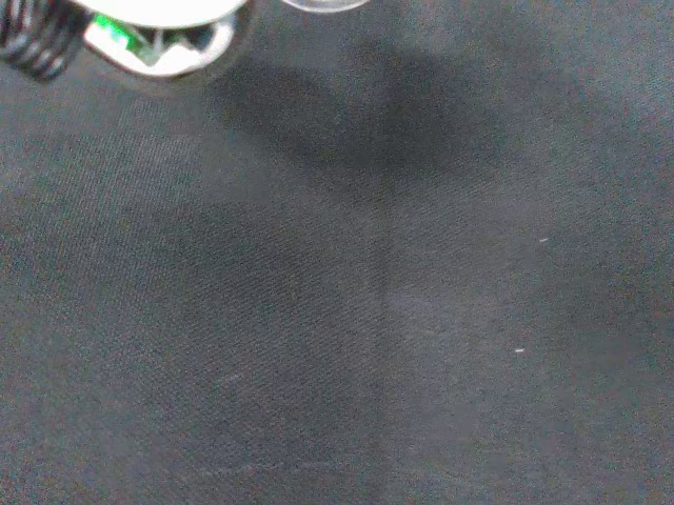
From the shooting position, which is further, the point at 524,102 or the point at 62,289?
the point at 524,102

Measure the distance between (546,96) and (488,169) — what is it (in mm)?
31

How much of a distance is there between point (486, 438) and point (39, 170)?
0.10 m

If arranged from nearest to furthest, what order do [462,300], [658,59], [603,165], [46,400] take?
[46,400]
[462,300]
[603,165]
[658,59]

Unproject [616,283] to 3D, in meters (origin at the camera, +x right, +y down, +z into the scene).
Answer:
(0.061, 0.007, 0.144)

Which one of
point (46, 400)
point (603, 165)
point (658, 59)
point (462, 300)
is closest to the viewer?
point (46, 400)

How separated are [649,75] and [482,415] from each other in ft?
0.37

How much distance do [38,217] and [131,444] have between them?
0.05m

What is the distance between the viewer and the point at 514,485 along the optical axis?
0.393 feet

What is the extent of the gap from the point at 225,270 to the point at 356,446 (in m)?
0.04

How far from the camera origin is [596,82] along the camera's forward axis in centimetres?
17.2

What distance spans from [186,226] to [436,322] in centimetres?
5.5

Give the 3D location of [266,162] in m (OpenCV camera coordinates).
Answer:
(-0.016, -0.020, 0.143)

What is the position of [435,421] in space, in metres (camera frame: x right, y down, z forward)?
(0.018, 0.032, 0.123)

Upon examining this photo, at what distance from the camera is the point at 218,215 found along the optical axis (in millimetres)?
135

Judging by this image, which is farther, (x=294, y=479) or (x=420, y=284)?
(x=420, y=284)

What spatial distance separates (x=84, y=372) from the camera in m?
0.12

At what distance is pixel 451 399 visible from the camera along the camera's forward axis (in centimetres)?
12.5

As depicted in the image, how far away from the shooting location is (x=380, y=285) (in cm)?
13.4

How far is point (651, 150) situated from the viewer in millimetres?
164

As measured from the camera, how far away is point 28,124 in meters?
0.14

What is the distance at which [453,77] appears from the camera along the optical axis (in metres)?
0.16

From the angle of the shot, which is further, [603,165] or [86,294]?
[603,165]
